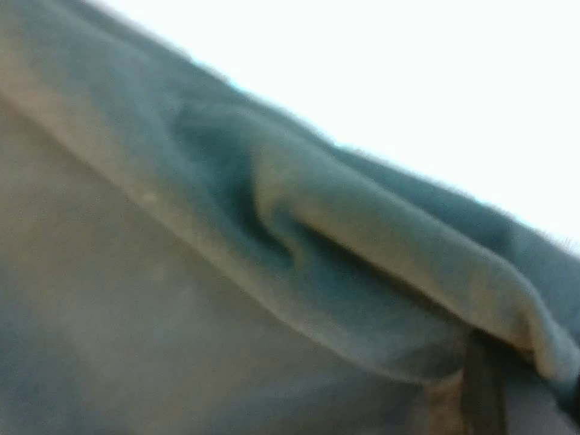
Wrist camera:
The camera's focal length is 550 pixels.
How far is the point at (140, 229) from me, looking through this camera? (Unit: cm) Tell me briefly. Around 17 centimeters.
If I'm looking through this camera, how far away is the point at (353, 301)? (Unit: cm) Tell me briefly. It's roughly 15 centimeters from the lens.
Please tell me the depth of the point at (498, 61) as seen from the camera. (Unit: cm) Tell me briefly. The depth is 17 centimeters.
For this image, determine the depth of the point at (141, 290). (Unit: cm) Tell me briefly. 17 centimeters.
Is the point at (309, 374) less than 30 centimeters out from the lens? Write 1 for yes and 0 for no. 1
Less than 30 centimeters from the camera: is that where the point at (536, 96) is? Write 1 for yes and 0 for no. 1
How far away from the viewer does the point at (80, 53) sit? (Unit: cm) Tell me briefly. It's about 16 centimeters away.
